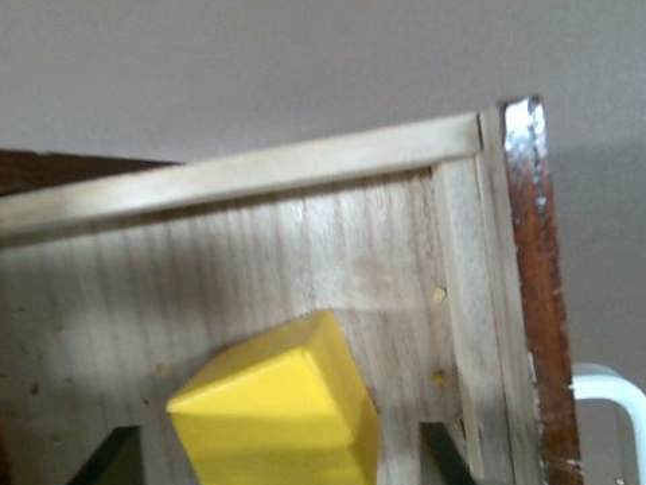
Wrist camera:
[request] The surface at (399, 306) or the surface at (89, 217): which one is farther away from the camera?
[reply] surface at (399, 306)
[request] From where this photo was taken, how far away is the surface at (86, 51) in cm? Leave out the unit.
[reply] 31.8
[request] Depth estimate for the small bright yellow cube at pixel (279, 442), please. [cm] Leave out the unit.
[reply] 14.1
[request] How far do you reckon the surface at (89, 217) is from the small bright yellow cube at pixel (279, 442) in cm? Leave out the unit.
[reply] 8.5
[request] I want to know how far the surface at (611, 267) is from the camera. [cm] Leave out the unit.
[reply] 28.3
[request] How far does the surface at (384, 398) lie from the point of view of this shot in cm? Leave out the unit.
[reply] 18.6
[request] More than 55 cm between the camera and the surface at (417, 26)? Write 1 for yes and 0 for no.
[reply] 0
